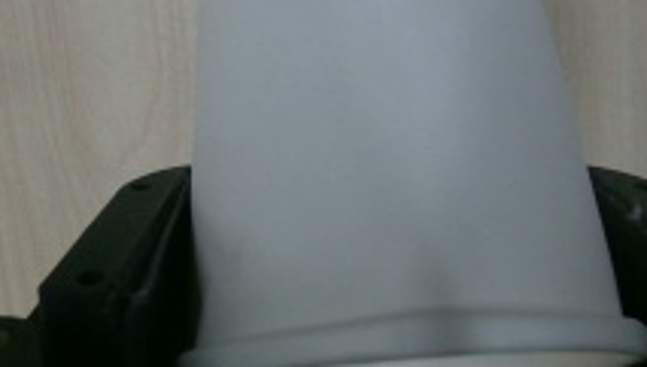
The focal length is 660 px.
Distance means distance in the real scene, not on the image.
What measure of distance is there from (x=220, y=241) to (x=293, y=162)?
13 mm

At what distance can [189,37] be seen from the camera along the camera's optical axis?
188 mm

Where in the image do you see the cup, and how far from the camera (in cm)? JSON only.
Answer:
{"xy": [378, 89], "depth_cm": 6.6}

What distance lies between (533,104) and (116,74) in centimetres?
15.1

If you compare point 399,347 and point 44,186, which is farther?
point 44,186

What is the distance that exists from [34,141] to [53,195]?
0.018m

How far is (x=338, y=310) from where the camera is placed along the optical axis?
2.39 inches

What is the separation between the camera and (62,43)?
0.634 feet

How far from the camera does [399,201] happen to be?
0.203ft

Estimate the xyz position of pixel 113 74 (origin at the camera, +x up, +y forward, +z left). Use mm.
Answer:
(32, 193, 61)

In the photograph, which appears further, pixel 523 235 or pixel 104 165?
pixel 104 165

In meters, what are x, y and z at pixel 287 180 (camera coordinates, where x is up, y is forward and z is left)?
(0.000, 0.066, 0.004)

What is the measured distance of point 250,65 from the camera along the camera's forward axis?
72 mm

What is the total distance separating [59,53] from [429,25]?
0.512ft

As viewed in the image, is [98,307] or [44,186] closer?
[98,307]

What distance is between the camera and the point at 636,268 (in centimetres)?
7.4

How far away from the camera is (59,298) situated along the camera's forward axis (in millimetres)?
65

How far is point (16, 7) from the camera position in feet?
0.634
